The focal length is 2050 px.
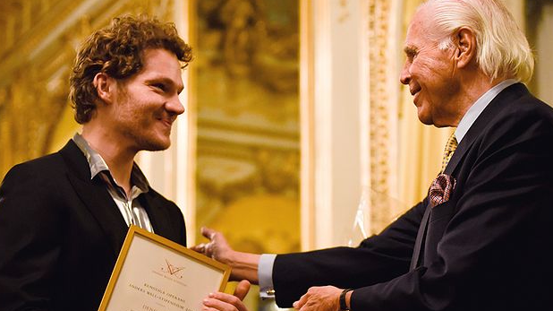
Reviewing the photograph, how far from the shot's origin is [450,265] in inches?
171

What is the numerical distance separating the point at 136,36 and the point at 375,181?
14.8 ft

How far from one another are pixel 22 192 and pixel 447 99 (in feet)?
3.54

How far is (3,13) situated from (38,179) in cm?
1372

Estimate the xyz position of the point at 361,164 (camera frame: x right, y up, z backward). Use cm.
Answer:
(42, -4, -1018)

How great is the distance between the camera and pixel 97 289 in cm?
499

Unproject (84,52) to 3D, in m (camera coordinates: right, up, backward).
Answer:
(-0.52, 0.28, -5.58)

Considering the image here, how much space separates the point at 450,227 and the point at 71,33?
11.0 meters

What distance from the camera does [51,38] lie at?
639 inches

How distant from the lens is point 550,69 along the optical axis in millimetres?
8465

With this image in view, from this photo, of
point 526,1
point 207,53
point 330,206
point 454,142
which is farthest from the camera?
point 207,53

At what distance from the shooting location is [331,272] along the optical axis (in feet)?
19.0

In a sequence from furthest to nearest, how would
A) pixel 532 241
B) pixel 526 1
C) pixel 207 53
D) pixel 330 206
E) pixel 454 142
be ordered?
pixel 207 53, pixel 330 206, pixel 526 1, pixel 454 142, pixel 532 241

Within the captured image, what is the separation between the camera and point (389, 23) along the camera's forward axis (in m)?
9.95

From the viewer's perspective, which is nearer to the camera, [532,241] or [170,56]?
[532,241]

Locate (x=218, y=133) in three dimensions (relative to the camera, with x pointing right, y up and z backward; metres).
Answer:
(-0.42, 0.16, -14.90)

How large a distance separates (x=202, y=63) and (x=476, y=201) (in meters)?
9.84

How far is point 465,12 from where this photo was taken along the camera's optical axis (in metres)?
5.08

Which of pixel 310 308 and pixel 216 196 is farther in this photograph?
pixel 216 196

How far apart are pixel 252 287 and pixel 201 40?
4.27m

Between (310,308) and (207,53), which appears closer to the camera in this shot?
(310,308)

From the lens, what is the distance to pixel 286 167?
16.0 m

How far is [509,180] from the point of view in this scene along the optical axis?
440 centimetres
